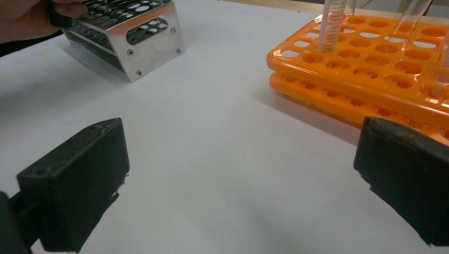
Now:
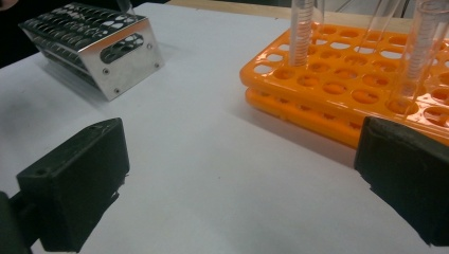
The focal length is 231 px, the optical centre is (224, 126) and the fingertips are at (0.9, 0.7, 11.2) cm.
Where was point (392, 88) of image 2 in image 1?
[426, 75]
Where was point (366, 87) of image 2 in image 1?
[399, 73]
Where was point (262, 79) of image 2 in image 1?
[289, 64]
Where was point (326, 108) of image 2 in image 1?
[355, 94]
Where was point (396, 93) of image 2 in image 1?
[431, 79]
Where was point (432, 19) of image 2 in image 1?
out of view
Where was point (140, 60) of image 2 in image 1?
[163, 44]
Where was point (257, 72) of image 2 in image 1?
[285, 56]
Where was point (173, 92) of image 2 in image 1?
[195, 76]
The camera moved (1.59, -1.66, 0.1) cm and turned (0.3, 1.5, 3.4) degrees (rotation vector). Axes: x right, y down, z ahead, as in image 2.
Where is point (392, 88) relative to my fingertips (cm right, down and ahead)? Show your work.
Same point in image 1: (426, 75)
Lens distortion: small
Without the rotation = (426, 75) rotated by (-0.3, -1.5, -3.4) degrees = (412, 66)
Disparity in y = 66 − 88 = -22 px
Pixels from centre = 66 − 126 = -60 px
Depth = (focal length × move down − pixels from centre × move ahead) / disparity = (231 × (-1.66) − (-60) × 0.1) / (-22) = (-383.46 − (-6)) / (-22) = -377.46 / (-22) = 17.2 cm
Right of the camera ≈ 12.7 cm
Down from the camera ≈ -2.9 cm
From the fingertips = (right, down, depth) − fingertips = (12.7, -2.9, 17.2) − (0.9, 0.7, 11.2) = (11.8, -3.6, 6.0) cm
Would the fingertips close on that exact spot? no
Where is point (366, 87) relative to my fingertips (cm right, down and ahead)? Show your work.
Same point in image 1: (399, 73)
Lens distortion: small
Without the rotation = (399, 73) rotated by (-0.3, -1.5, -3.4) degrees = (386, 65)
Disparity in y = 65 − 87 = -22 px
Pixels from centre = 65 − 126 = -61 px
Depth = (focal length × move down − pixels from centre × move ahead) / disparity = (231 × (-1.66) − (-61) × 0.1) / (-22) = (-383.46 − (-6.1)) / (-22) = -377.36 / (-22) = 17.2 cm
Right of the camera ≈ 10.8 cm
Down from the camera ≈ -3.0 cm
From the fingertips = (right, down, depth) − fingertips = (10.8, -3.0, 17.2) − (0.9, 0.7, 11.2) = (9.9, -3.7, 6.0) cm
Would the fingertips close on that exact spot? no
